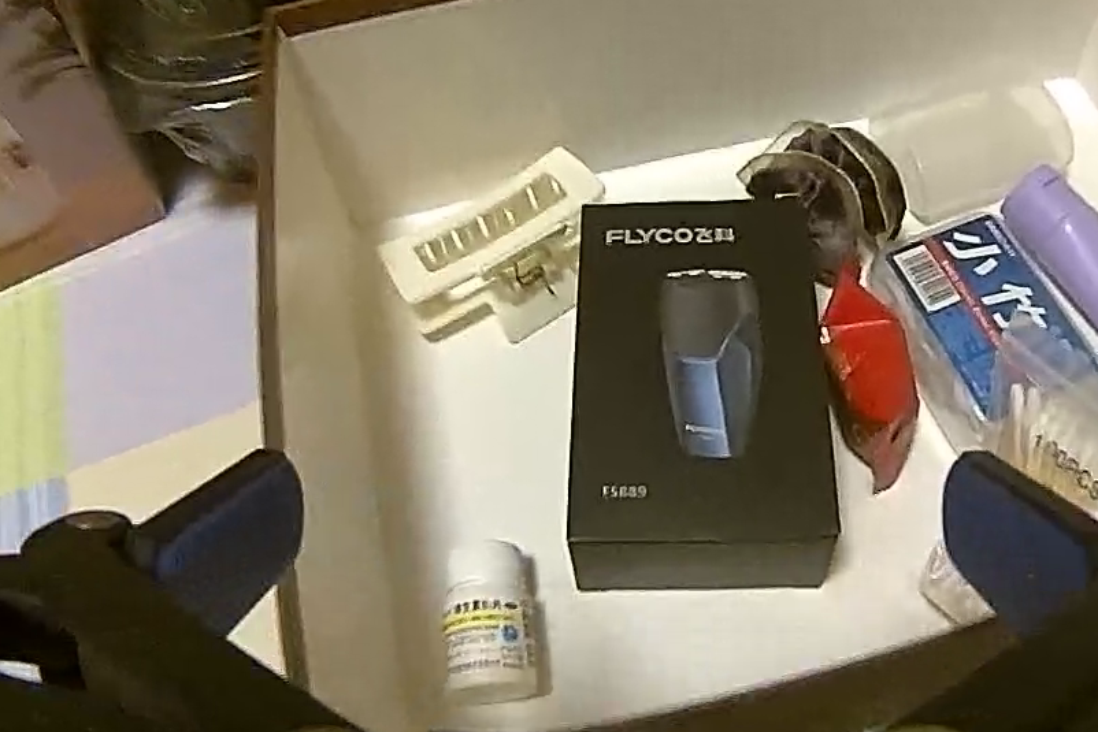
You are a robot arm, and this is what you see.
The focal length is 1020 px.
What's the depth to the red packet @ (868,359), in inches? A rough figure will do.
~12 inches.
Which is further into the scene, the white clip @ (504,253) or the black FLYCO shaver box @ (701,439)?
The white clip.
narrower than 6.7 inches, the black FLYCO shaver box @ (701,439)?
Yes.
